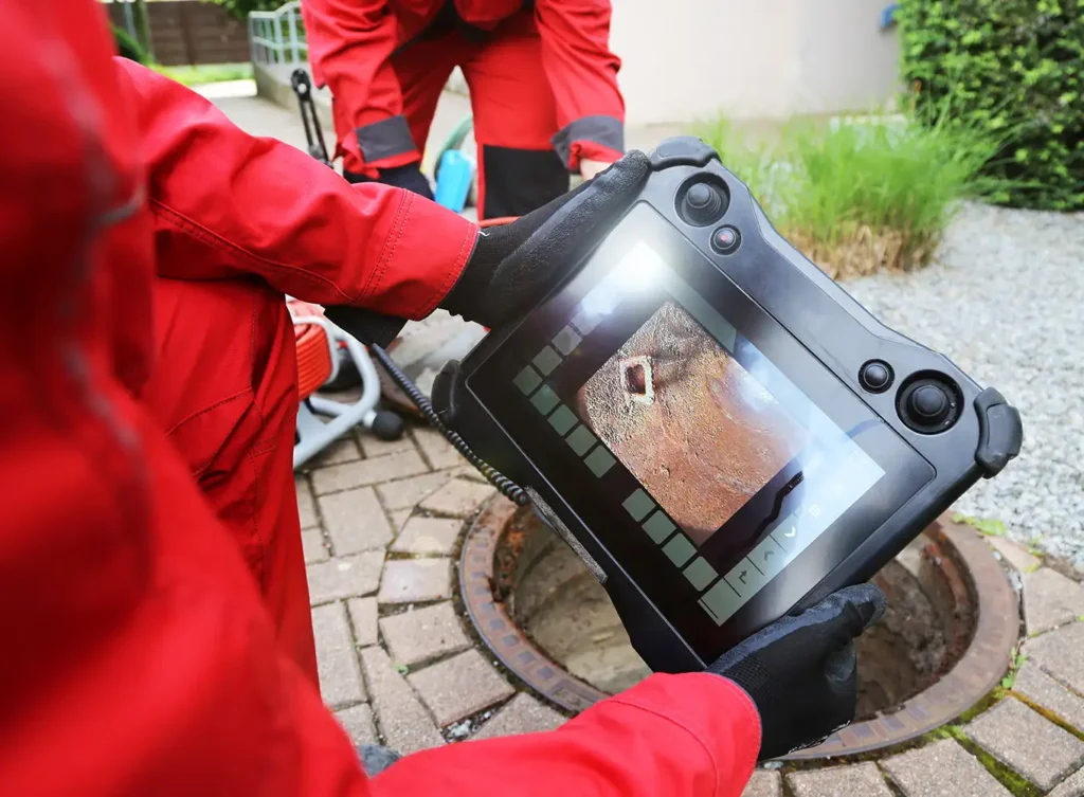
What's the rugged inspection monitor at pixel 720,419's width? Spell it out. twenty-nine centimetres
What's the depth to the rugged inspection monitor at pixel 720,419? Spell it out. seventy-one centimetres
